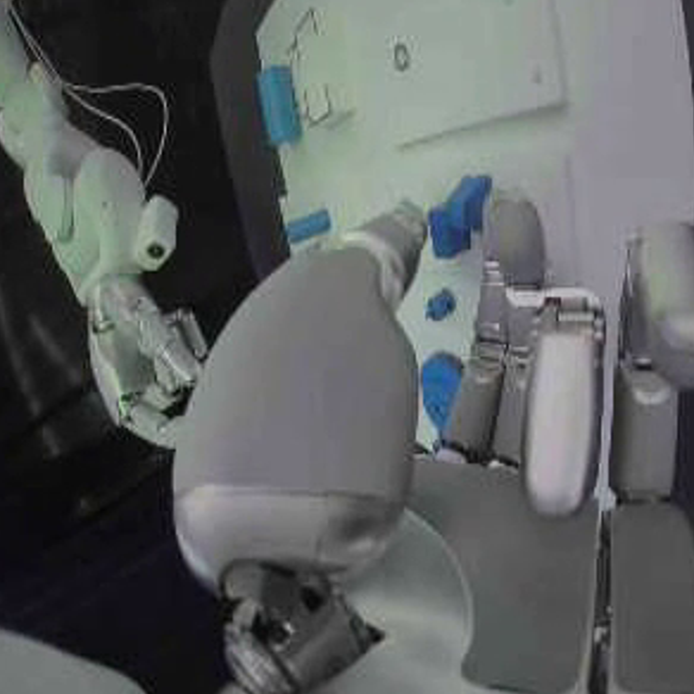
**Depth check: which is nearer the camera, point (483, 39) or point (459, 148)?**
point (483, 39)

**How far is point (160, 226) from where the picture was taken? No need to be exact. Write numbers in words.**
two hundred ninety-eight millimetres

**please estimate depth for point (284, 43)
No need to be exact. Write numbers in words.**
two hundred forty-nine millimetres

